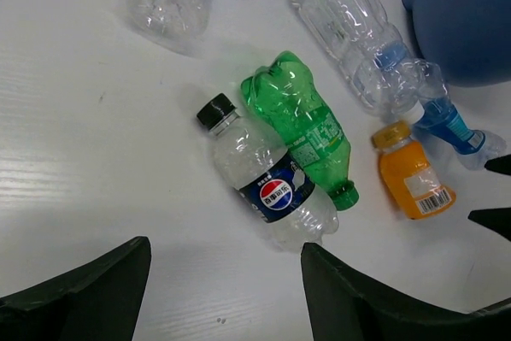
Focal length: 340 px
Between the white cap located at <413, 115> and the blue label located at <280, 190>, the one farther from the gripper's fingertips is the white cap.
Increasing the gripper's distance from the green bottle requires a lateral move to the left.
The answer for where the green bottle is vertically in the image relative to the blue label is up.
